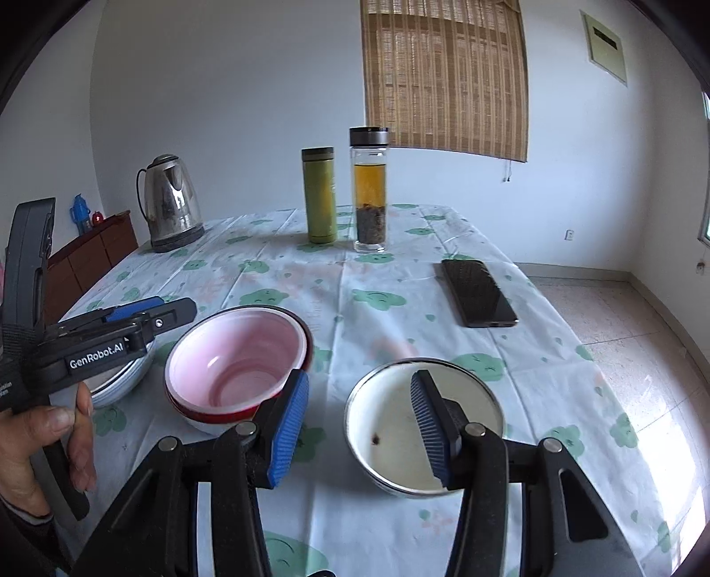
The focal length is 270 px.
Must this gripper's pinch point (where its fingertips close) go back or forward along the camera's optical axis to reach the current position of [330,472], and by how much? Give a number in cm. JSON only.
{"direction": "forward", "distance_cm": 4.3}

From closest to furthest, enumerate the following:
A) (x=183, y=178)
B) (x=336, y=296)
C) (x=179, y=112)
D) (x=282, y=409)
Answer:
(x=282, y=409), (x=336, y=296), (x=183, y=178), (x=179, y=112)

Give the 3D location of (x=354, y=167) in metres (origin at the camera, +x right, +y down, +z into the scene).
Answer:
(-0.006, -0.229, 0.414)

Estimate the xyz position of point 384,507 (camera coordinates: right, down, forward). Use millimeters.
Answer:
(18, 138, 149)

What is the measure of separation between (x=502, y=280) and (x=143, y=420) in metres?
0.502

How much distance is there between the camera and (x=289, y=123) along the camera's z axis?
1.447m

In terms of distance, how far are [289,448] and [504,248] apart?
221.1cm

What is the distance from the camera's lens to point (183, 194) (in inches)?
21.55

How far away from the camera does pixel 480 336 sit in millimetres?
289

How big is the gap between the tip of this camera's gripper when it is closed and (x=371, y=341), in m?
0.159

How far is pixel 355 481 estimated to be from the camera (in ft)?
0.546

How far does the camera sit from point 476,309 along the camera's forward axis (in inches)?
12.57

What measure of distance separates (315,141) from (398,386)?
5.803 feet

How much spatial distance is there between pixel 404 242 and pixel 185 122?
200.7 cm

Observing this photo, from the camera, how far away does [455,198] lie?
1.719 m

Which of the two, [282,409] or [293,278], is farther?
[293,278]

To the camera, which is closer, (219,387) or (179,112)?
(219,387)

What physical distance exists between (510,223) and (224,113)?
7.325 feet

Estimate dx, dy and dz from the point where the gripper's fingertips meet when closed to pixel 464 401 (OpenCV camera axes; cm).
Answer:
(7.7, 3.4, 5.2)

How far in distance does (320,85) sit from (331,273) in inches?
64.09

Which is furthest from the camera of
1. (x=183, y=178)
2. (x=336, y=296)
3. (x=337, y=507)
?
(x=183, y=178)

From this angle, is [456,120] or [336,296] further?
[456,120]

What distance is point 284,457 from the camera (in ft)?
0.263

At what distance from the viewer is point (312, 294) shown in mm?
367

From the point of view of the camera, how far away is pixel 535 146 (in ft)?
4.671

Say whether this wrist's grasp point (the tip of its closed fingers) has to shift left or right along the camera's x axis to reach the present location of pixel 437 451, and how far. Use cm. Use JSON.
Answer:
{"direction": "right", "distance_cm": 2.5}

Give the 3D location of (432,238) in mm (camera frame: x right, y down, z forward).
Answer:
(151, -135, 525)
